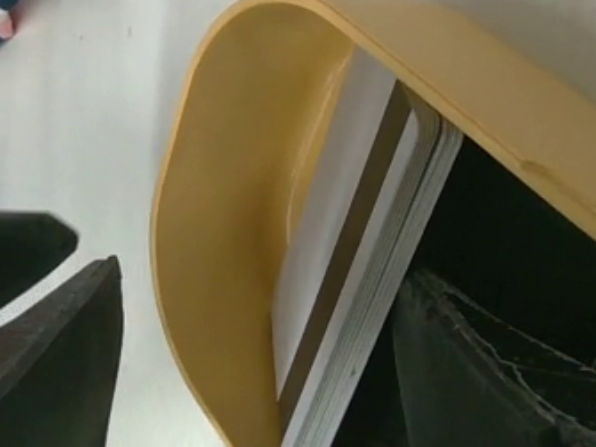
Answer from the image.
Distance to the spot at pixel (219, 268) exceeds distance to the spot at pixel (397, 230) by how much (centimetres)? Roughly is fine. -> 6
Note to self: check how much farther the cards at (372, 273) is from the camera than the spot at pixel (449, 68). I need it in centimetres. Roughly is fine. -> 2
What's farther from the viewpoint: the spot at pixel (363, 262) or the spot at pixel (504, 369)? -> spot at pixel (363, 262)
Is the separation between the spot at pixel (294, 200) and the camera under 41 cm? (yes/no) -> Yes.
